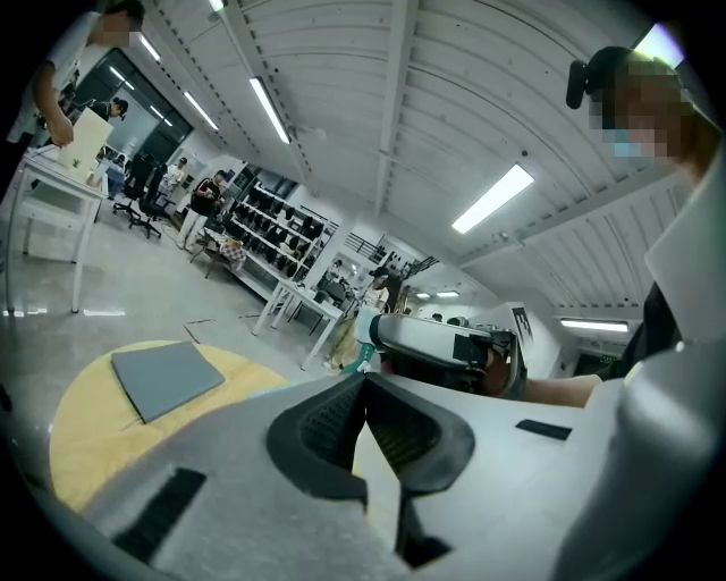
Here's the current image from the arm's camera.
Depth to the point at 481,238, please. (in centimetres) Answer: 247.9 cm
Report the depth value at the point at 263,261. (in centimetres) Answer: 291.7 cm
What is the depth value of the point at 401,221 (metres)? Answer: 3.500 m
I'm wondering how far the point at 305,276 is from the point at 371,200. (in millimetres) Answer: 2159 mm
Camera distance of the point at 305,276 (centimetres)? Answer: 349.2 cm
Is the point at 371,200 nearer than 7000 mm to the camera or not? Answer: Yes
